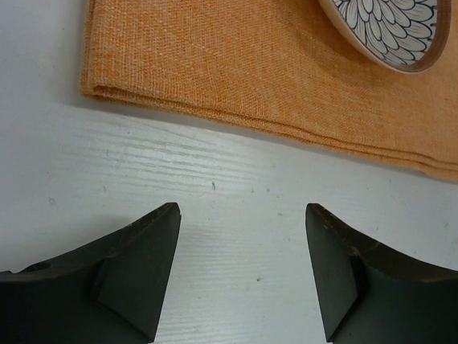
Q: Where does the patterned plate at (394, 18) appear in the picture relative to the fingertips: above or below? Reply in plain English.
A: The patterned plate at (394, 18) appears above the fingertips in the picture.
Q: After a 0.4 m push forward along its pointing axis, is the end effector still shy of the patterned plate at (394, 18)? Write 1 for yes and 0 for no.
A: 0
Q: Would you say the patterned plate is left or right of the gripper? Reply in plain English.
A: Confirmed: right.
